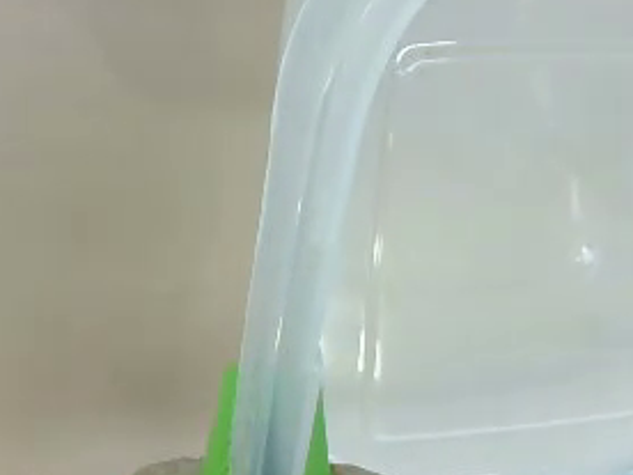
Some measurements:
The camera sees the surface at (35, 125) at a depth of 0.320 meters.
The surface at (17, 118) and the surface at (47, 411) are 0.139 meters apart.
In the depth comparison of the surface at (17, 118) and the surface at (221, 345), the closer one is the surface at (17, 118).
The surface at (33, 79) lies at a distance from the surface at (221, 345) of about 0.144 meters.
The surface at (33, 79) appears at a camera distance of 0.313 meters.
